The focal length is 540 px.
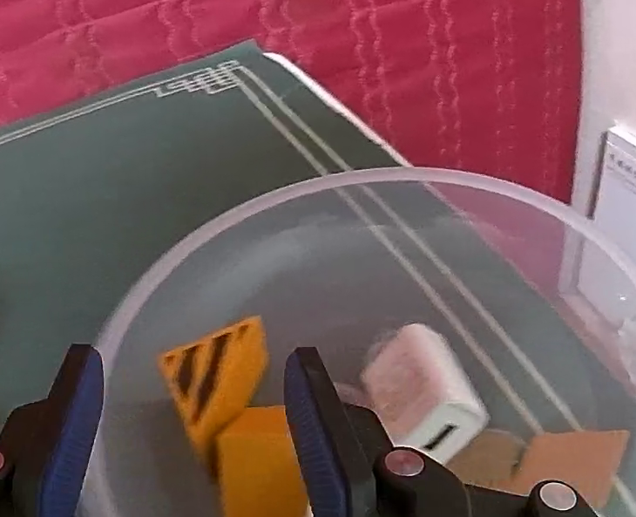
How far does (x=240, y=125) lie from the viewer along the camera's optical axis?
1.297 ft

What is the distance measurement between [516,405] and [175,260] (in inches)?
6.18

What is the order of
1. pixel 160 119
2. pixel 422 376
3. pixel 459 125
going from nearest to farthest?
pixel 422 376 < pixel 160 119 < pixel 459 125

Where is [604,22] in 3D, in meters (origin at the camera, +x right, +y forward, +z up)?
(0.450, 0.666, 0.328)

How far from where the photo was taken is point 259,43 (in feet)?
1.737

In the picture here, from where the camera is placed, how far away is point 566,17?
0.667 meters

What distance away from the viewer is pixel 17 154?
1.352 ft

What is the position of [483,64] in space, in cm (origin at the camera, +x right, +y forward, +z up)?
(22.5, 64.4, 24.2)

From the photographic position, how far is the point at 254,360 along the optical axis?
206 millimetres

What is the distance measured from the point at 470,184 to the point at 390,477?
0.200m

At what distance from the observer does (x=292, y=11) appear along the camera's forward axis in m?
0.524

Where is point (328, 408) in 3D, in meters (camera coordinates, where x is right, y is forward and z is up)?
(0.003, 0.096, -0.027)

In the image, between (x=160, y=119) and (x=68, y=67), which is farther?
(x=68, y=67)

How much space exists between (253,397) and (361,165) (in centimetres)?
17.7

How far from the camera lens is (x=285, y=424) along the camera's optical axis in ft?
0.569

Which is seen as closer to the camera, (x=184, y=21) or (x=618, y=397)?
(x=618, y=397)

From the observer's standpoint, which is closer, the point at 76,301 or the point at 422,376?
the point at 422,376

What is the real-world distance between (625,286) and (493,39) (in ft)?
1.743

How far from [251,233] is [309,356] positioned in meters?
0.145

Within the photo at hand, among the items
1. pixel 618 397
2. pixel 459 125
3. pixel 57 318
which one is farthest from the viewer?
pixel 459 125

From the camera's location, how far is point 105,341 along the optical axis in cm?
19.7

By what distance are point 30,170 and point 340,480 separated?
0.402 meters

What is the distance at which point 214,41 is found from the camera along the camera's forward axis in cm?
51.3
